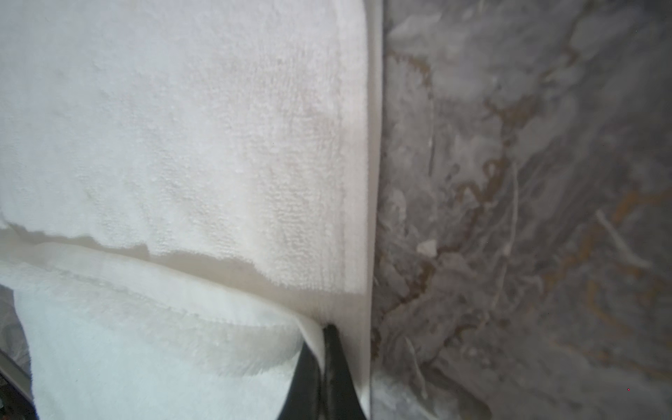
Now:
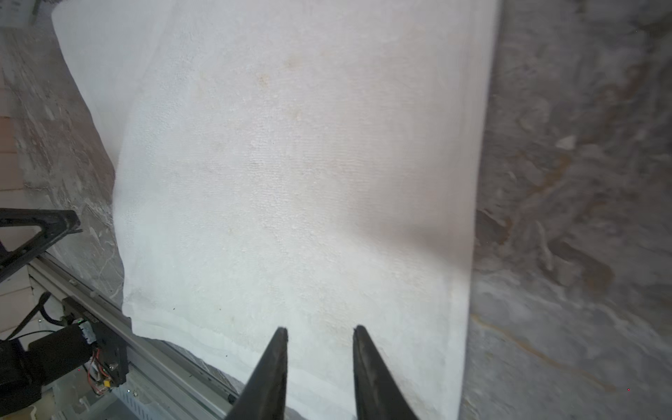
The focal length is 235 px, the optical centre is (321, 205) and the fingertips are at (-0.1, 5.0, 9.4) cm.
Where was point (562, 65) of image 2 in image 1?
[414, 151]
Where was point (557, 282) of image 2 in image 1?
[433, 413]
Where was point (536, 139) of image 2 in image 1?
[395, 239]
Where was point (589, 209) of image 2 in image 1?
[459, 332]
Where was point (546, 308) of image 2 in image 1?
out of view
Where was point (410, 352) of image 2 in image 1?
out of view
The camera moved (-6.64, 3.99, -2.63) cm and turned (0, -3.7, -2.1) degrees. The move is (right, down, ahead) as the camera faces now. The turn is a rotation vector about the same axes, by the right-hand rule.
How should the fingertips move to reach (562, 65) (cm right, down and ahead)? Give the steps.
Same point in image 1: (414, 151)
Lens distortion: small
Corrected for the turn = (414, 151) rotated by (0, 3.7, 2.1) degrees = (434, 153)
Shift in x = 434 - 562 = -128 px
Pixels from centre = 434 - 321 = 113 px
Depth = (focal length × move right - pixels from centre × move ahead) / shift = (235 × (-6.64) - 113 × (-2.63)) / (-128) = (-1560.4 - (-297.19)) / (-128) = -1263.21 / (-128) = 9.9 cm
Right of the camera ≈ 10.2 cm
Down from the camera ≈ -5.5 cm
Offset = (right, down, depth) - fingertips = (10.2, -5.5, 9.9) - (-0.1, 5.0, 9.4) = (10.3, -10.5, 0.5) cm
Would closing now pinch that exact spot? no
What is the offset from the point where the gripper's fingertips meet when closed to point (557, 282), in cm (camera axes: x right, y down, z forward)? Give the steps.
Same point in image 1: (433, 413)
Lens distortion: small
Corrected for the turn = (433, 413) rotated by (0, 3.7, 2.1) degrees = (444, 424)
Shift in y = 424 - 282 = 142 px
Pixels from centre = 424 - 205 = 219 px
Depth = (focal length × move down - pixels from centre × move ahead) / shift = (235 × 3.99 - 219 × (-2.63)) / 142 = (937.65 - (-575.97)) / 142 = 1513.62 / 142 = 10.7 cm
Right of the camera ≈ 10.8 cm
Down from the camera ≈ 3.2 cm
Offset = (right, down, depth) - fingertips = (10.8, 3.2, 10.7) - (-0.1, 5.0, 9.4) = (10.9, -1.8, 1.3) cm
Would closing now pinch that exact spot? no
